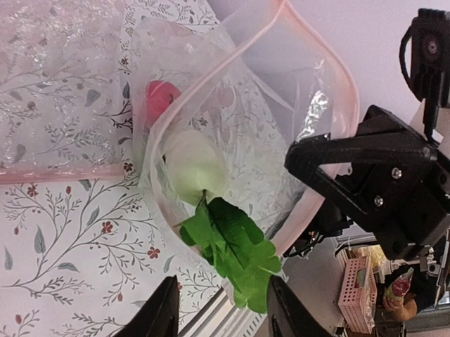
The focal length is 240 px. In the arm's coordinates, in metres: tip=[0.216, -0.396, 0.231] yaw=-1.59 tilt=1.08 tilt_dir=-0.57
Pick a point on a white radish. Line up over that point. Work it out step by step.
White radish: pixel (193, 166)
Spot straight below the gripper: (91, 261)
Gap right in the image ≈ 0.031 m
Gap up in the image ≈ 0.084 m
Image right, in the arm's axes = (cos(yaw), sin(yaw)) = (cos(-1.59), sin(-1.59)) = (-0.019, -1.000)
Image up, in the arm's axes = (-sin(yaw), cos(yaw)) = (1.000, -0.019)
Move = gap right × image right + gap up × image up = 0.031 × (-0.019, -1.000) + 0.084 × (1.000, -0.019) = (0.083, -0.033) m
Goal = tip + move = (0.216, -0.396) + (0.083, -0.033) = (0.299, -0.429) m
Distance to move = √(0.083² + (-0.033)²) = 0.089 m
Lined up to begin with (within 0.02 m)? 0.089 ≥ 0.02, so no
